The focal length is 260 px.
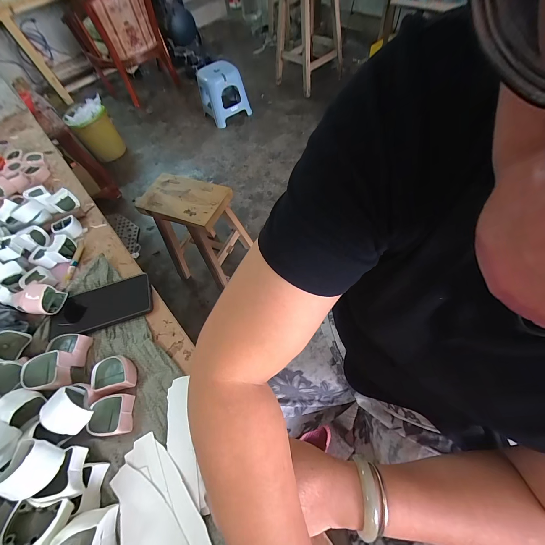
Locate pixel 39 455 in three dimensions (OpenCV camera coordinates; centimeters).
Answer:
(-24.1, 18.9, 26.3)

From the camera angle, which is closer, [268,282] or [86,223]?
[268,282]

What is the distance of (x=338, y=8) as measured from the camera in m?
2.038

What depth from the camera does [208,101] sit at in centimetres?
196.1

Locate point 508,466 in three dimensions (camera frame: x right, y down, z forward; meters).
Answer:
(0.267, 0.219, 0.289)

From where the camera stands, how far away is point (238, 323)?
208 millimetres

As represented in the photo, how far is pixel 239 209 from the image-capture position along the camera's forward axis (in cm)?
145.8

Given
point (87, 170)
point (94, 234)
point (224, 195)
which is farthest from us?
point (87, 170)

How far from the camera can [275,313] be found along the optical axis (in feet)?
0.660

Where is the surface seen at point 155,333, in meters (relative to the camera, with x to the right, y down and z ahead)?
(-0.187, 0.097, 0.406)

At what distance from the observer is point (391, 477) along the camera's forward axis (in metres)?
0.275

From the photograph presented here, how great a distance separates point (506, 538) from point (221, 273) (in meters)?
1.021

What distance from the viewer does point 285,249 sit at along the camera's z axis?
0.200m

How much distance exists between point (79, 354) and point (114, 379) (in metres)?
0.081

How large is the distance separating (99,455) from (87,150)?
86.11 inches

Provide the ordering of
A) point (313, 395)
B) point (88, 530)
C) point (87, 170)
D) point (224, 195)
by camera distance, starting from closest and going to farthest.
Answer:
point (88, 530) → point (313, 395) → point (224, 195) → point (87, 170)

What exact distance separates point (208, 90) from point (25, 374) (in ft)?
7.027

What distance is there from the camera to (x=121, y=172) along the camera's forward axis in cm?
173.6

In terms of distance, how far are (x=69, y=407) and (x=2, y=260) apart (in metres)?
0.336

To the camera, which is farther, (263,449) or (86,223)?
(86,223)

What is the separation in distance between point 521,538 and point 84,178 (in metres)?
2.052

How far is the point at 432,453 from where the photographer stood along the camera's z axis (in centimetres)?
38.3

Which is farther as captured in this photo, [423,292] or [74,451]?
[74,451]
